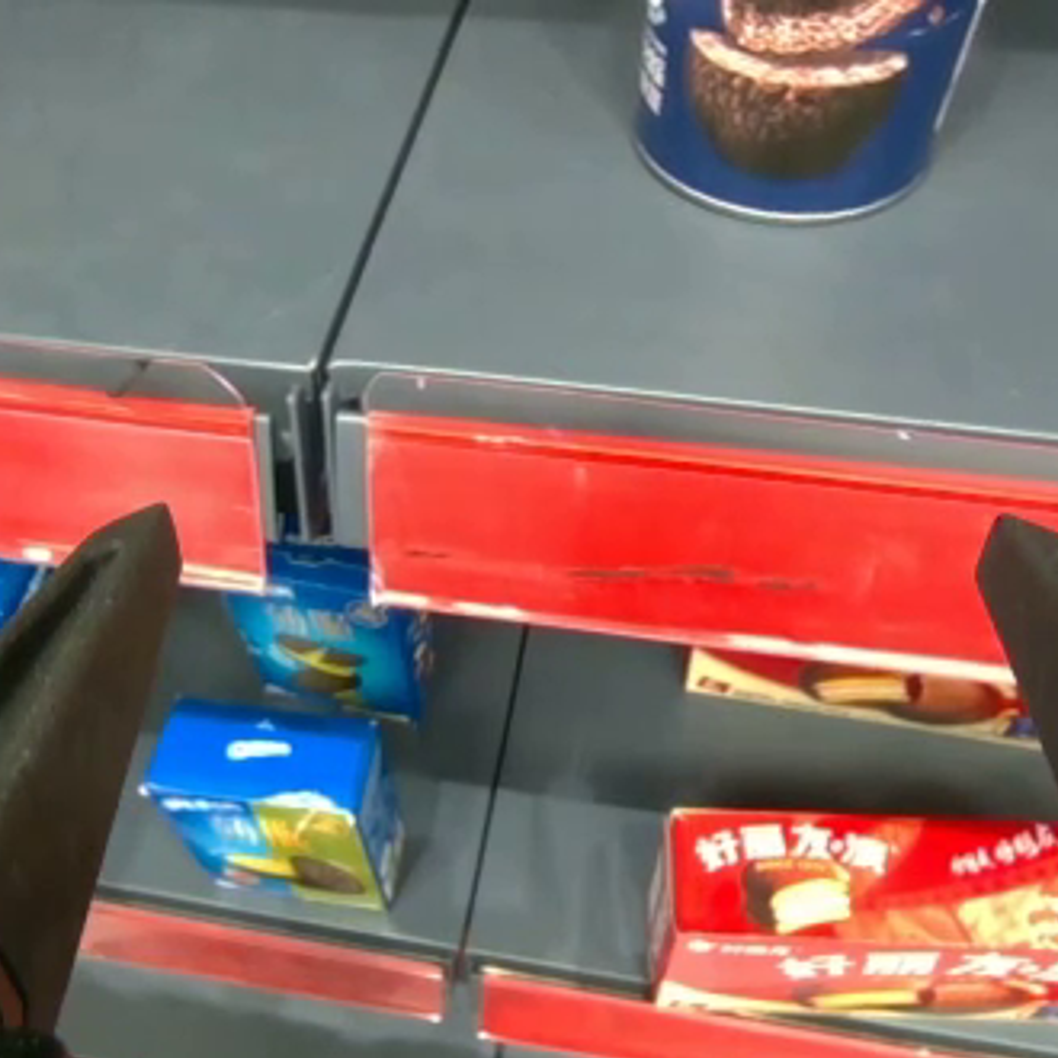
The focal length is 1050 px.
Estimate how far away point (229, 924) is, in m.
0.555
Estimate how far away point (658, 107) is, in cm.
21.8
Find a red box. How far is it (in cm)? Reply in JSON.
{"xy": [825, 915], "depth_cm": 45.0}
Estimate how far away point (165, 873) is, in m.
0.564
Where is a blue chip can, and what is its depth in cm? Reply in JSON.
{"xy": [796, 84], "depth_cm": 19.9}
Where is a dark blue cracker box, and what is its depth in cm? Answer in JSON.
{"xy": [270, 787], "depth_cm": 47.8}
